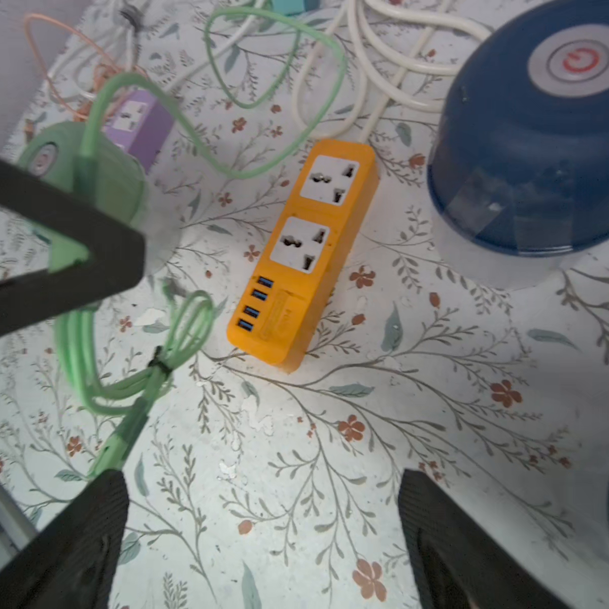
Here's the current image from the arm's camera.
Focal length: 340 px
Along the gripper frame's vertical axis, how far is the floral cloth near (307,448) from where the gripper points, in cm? The gripper should go 9.4 cm down.
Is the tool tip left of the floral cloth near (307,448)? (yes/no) Yes
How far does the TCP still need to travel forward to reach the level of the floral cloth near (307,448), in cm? Roughly 9.6 cm ahead of the tips.
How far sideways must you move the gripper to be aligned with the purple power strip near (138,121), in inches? Best guess: 5.2 in left.
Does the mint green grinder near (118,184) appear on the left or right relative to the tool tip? Hmm, left.
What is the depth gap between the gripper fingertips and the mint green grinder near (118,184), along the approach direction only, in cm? 19.3 cm along the approach axis.
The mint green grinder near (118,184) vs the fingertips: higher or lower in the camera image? In the camera image, the mint green grinder near (118,184) appears higher than the fingertips.
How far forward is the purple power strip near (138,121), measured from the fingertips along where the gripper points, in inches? 12.8 in forward.
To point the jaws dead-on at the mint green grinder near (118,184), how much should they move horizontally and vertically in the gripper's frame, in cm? Go 10.8 cm left and 4.6 cm up.
